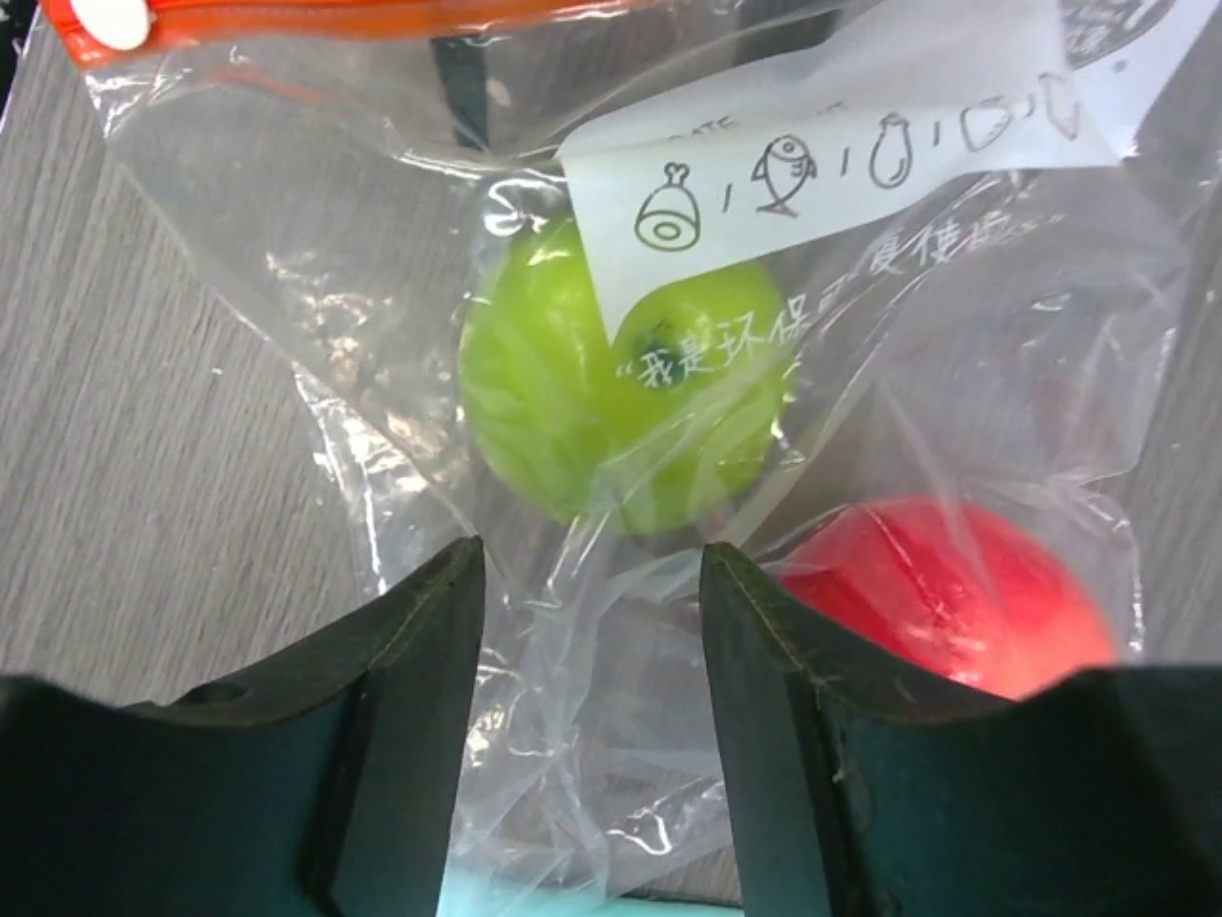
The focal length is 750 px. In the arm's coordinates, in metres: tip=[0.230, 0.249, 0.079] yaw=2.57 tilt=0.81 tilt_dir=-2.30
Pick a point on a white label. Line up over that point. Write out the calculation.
White label: pixel (774, 153)
Where the gripper would land: (554, 511)
Gap right in the image ≈ 0.023 m
Gap up in the image ≈ 0.068 m
Image right, in the arm's axes = (cos(yaw), sin(yaw)) = (cos(2.57), sin(2.57)) = (-0.841, 0.541)
Image up, in the arm's axes = (-sin(yaw), cos(yaw)) = (-0.541, -0.841)
Move = gap right * image right + gap up * image up = 0.023 * (-0.841, 0.541) + 0.068 * (-0.541, -0.841) = (-0.056, -0.045) m
Goal = tip + move = (0.230, 0.249) + (-0.056, -0.045) = (0.174, 0.204) m
Distance to move = sqrt((-0.056)^2 + (-0.045)^2) = 0.072 m
Lined up before moving (within 0.02 m)? 0.072 >= 0.02, so no
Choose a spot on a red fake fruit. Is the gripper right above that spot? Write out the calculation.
Red fake fruit: pixel (948, 587)
Where the gripper would land: (554, 511)
Gap right in the image ≈ 0.078 m
Gap up in the image ≈ -0.009 m
Image right, in the arm's axes = (cos(yaw), sin(yaw)) = (cos(2.57), sin(2.57)) = (-0.841, 0.541)
Image up, in the arm's axes = (-sin(yaw), cos(yaw)) = (-0.541, -0.841)
Move = gap right * image right + gap up * image up = 0.078 * (-0.841, 0.541) + (-0.009) * (-0.541, -0.841) = (-0.061, 0.050) m
Goal = tip + move = (0.230, 0.249) + (-0.061, 0.050) = (0.169, 0.299) m
Distance to move = sqrt((-0.061)^2 + 0.050^2) = 0.079 m
Lined up (within 0.02 m)? 0.079 >= 0.02, so no
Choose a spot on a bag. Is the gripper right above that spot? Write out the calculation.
Bag: pixel (812, 285)
Where the gripper would land: (554, 511)
Gap right in the image ≈ 0.073 m
Gap up in the image ≈ 0.065 m
Image right, in the arm's axes = (cos(yaw), sin(yaw)) = (cos(2.57), sin(2.57)) = (-0.841, 0.541)
Image up, in the arm's axes = (-sin(yaw), cos(yaw)) = (-0.541, -0.841)
Move = gap right * image right + gap up * image up = 0.073 * (-0.841, 0.541) + 0.065 * (-0.541, -0.841) = (-0.097, -0.015) m
Goal = tip + move = (0.230, 0.249) + (-0.097, -0.015) = (0.133, 0.234) m
Distance to move = sqrt((-0.097)^2 + (-0.015)^2) = 0.098 m
Lined up (within 0.02 m)? 0.098 >= 0.02, so no
